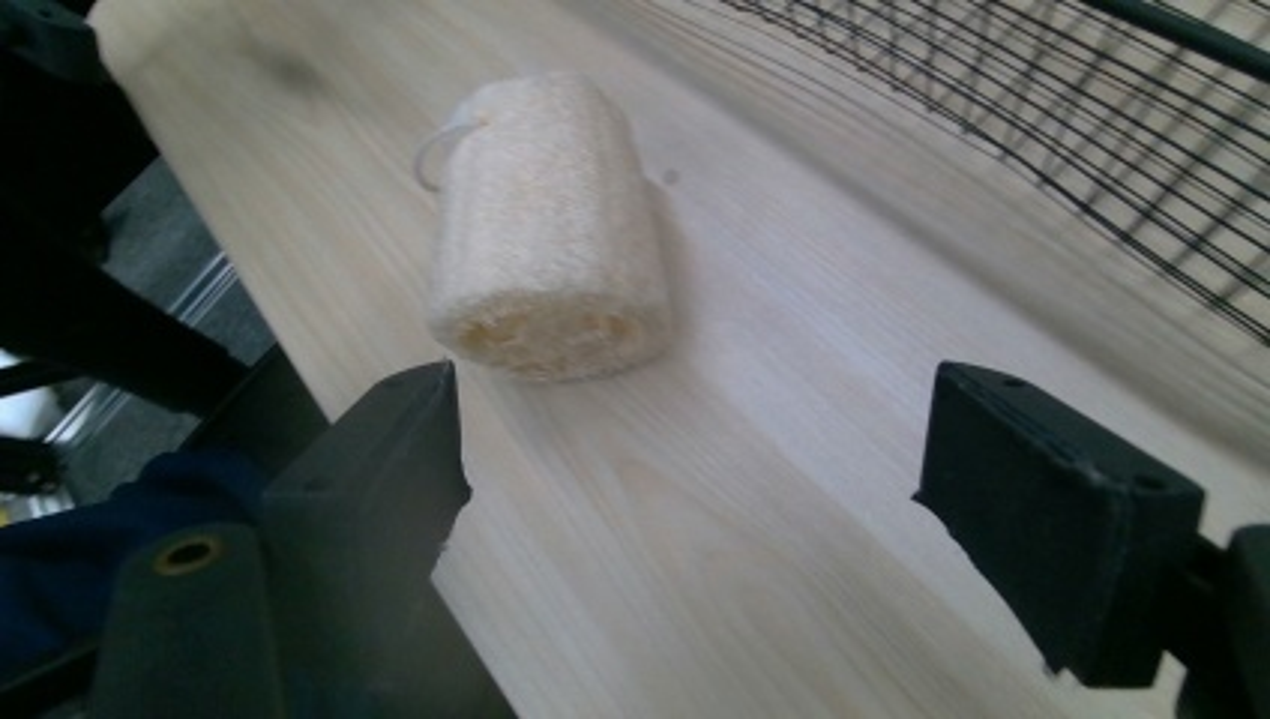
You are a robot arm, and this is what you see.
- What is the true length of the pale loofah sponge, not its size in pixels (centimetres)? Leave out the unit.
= 9
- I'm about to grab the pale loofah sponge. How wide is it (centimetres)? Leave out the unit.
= 6
